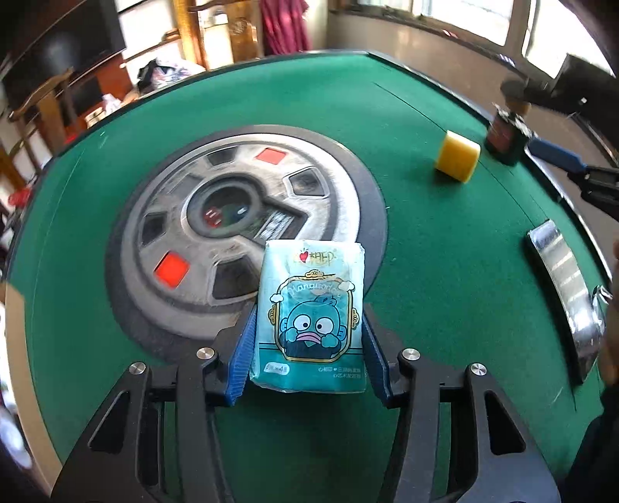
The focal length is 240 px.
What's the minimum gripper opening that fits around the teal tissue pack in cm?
Around 4.8cm
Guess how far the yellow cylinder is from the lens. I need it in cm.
Around 16.4cm
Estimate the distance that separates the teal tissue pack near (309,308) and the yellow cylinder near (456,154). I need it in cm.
Around 17.9cm
